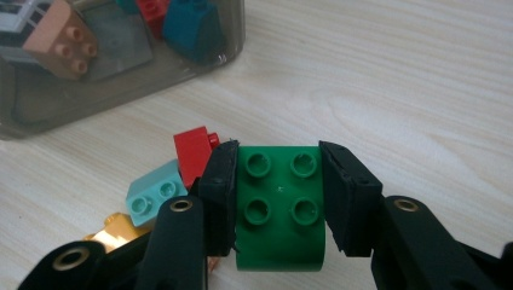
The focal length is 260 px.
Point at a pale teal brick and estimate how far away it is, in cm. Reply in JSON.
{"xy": [153, 195], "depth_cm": 13.9}
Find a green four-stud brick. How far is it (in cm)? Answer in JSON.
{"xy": [278, 209], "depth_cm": 9.0}
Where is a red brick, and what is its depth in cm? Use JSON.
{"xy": [195, 150], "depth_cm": 14.5}
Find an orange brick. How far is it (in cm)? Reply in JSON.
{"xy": [116, 233], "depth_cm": 13.2}
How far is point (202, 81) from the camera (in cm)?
20.1
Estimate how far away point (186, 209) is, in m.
0.067
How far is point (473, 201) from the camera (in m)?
0.154
